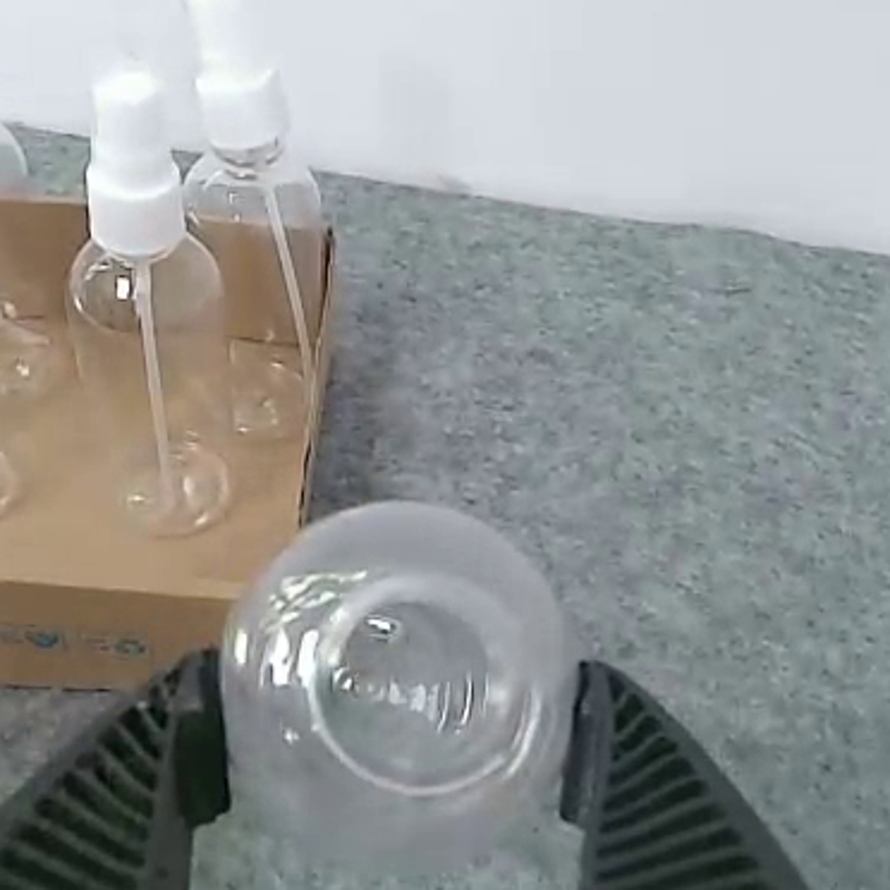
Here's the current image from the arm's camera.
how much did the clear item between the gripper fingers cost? can't tell from a photo
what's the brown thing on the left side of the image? an open cardboard box
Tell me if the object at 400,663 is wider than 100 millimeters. No
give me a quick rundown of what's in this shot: A gripper with dark ribbed fingers holds a clear rounded container over a mottled grey-green surface, next to a cardboard box holding clear spray bottles with white tops.
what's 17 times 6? 102
